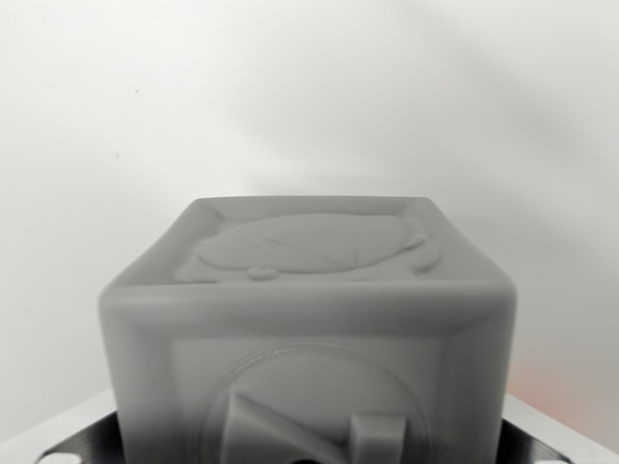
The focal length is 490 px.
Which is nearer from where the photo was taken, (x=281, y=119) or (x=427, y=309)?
(x=427, y=309)

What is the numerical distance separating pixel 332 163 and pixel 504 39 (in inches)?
2.40

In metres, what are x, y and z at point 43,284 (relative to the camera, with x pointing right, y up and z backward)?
(-0.090, -0.017, -0.162)

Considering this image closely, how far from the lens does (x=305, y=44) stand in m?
0.14

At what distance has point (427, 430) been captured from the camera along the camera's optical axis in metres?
0.08

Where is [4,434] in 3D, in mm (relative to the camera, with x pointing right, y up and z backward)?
(-112, -72, -177)

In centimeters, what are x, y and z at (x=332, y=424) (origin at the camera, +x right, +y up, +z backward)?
(0.3, -3.1, -7.9)

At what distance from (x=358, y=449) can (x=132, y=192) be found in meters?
0.11

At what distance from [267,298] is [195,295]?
1.1 centimetres

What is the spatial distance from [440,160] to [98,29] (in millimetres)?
107

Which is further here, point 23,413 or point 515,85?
point 23,413

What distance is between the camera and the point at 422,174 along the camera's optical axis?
15.3 centimetres

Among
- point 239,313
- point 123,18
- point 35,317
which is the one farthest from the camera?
point 35,317

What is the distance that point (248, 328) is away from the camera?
0.07 metres

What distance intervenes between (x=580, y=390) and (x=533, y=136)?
0.302ft

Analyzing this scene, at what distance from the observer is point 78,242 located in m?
0.16

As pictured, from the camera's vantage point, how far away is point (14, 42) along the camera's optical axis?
14.2 cm

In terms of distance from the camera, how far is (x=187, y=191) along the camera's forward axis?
0.15m

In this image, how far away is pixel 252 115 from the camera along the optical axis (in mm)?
148

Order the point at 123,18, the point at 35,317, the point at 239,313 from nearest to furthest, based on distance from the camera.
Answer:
the point at 239,313 < the point at 123,18 < the point at 35,317

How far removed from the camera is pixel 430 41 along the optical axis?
0.468 feet

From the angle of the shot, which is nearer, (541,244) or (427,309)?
(427,309)
